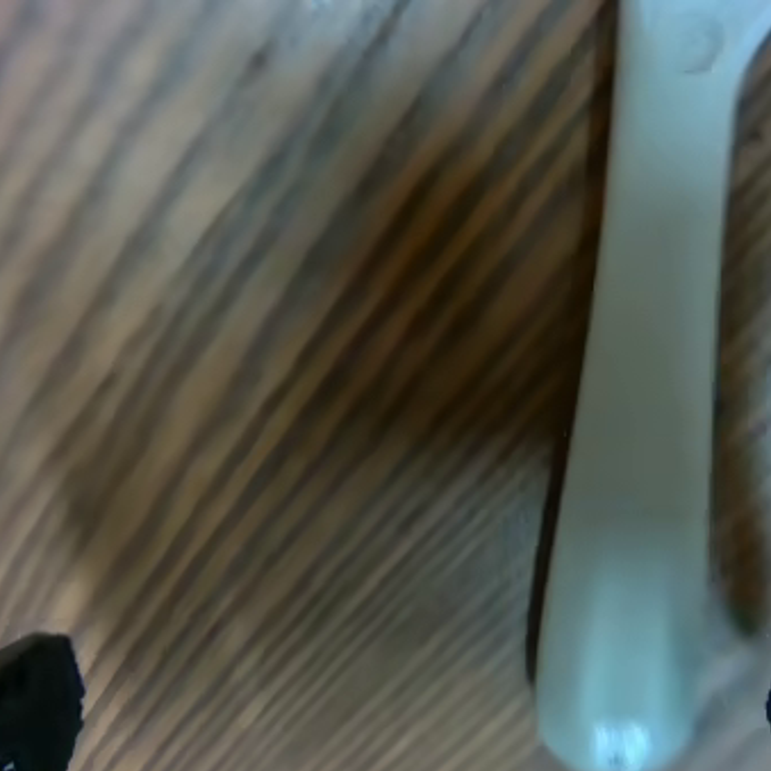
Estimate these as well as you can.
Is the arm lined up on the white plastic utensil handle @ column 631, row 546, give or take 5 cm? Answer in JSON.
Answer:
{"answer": true}
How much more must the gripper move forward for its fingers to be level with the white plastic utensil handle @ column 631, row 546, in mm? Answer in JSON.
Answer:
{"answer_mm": 10}
